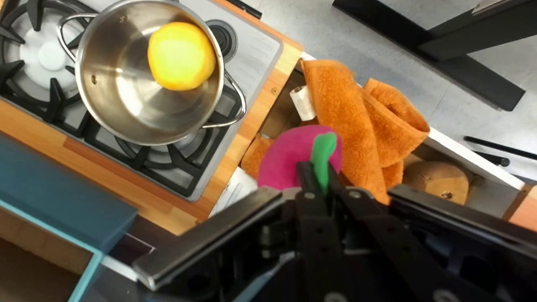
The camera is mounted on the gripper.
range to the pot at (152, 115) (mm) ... 325
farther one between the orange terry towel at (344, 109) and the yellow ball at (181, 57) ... orange terry towel
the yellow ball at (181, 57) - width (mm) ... 60
